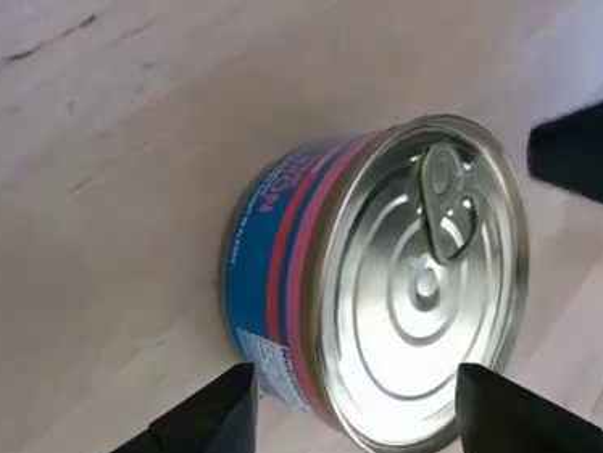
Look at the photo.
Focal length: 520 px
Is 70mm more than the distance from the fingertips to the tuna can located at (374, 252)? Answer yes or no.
Yes
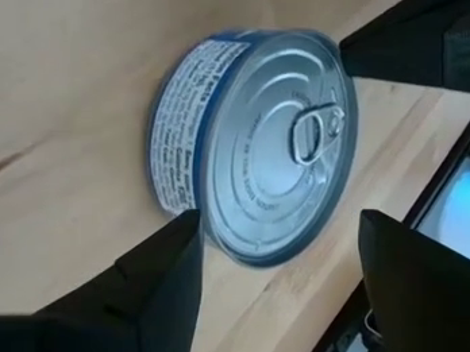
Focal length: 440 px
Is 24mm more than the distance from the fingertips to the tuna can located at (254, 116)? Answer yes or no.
No
